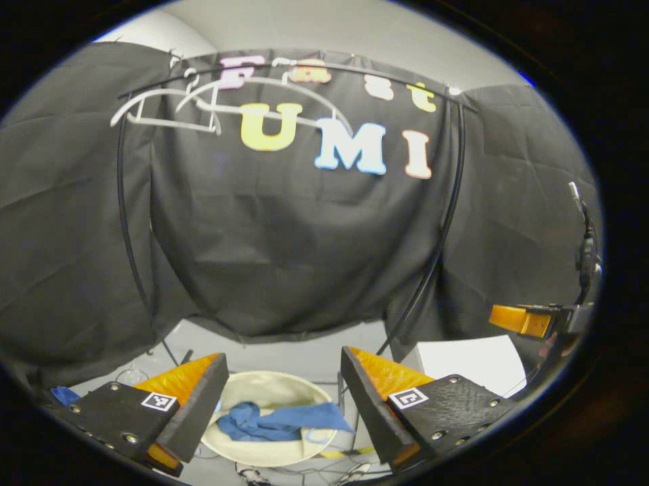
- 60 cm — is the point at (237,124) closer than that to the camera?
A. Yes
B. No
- B
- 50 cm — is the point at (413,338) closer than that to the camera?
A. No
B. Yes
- A
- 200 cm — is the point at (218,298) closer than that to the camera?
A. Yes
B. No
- A
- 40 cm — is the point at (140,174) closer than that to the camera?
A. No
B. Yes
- A
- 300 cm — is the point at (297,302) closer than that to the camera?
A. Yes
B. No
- A
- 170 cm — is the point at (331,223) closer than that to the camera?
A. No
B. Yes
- B
